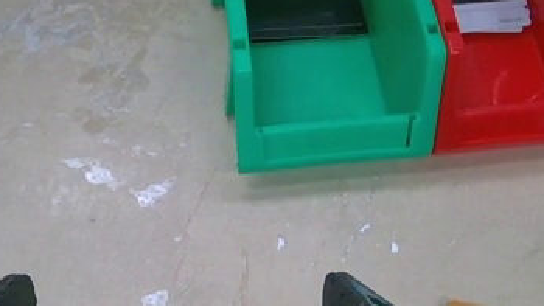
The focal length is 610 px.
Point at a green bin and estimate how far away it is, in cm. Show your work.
Pixel: (328, 139)
Opposite edges: (227, 27), (433, 6)
Apparent span = sqrt((433 - 227)^2 + (27 - 6)^2) = 207 px
Actual span ≈ 12.1 cm
Distance from the camera = focal length * actual span / apparent span = 610 * 12.1 / 207 = 35.7 cm
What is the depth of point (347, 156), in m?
0.368
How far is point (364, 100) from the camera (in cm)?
41.2
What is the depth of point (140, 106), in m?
0.409
